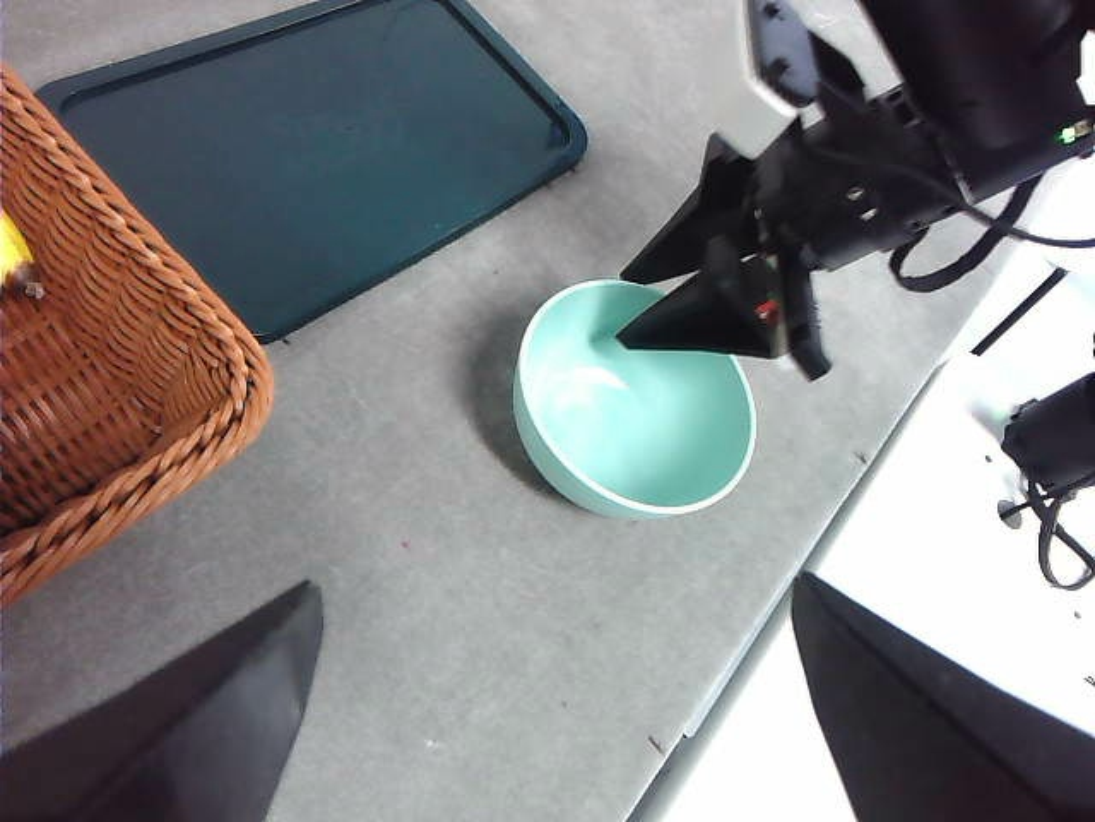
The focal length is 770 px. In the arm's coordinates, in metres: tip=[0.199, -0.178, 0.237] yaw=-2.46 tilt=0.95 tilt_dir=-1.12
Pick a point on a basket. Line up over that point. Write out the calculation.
Basket: at (134, 384)
Going straight down, the gripper lands at: (390, 772)
Offset right in the image ≈ -0.121 m
Offset up in the image ≈ 0.135 m
Image right, in the arm's axes = (cos(yaw), sin(yaw)) = (cos(-2.46), sin(-2.46)) = (-0.777, -0.630)
Image up, in the arm's axes = (-sin(yaw), cos(yaw)) = (0.630, -0.777)
Move = offset right × image right + offset up × image up = -0.121 × (-0.777, -0.630) + 0.135 × (0.630, -0.777) = (0.179, -0.029) m
Target = tip + move = (0.199, -0.178) + (0.179, -0.029) = (0.378, -0.207) m
Length of the move = √(0.179² + (-0.029)²) = 0.181 m
Lined up to begin with (within 0.02 m)? 0.181 ≥ 0.02, so no
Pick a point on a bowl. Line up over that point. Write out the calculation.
Bowl: at (640, 435)
Going straight down, the gripper lands at: (390, 772)
Offset right in the image ≈ 0.111 m
Offset up in the image ≈ 0.164 m
Image right, in the arm's axes = (cos(yaw), sin(yaw)) = (cos(-2.46), sin(-2.46)) = (-0.777, -0.630)
Image up, in the arm's axes = (-sin(yaw), cos(yaw)) = (0.630, -0.777)
Move = offset right × image right + offset up × image up = 0.111 × (-0.777, -0.630) + 0.164 × (0.630, -0.777) = (0.017, -0.197) m
Target = tip + move = (0.199, -0.178) + (0.017, -0.197) = (0.216, -0.375) m
Length of the move = √(0.017² + (-0.197)²) = 0.198 m
Lined up to begin with (within 0.02 m)? 0.198 ≥ 0.02, so no
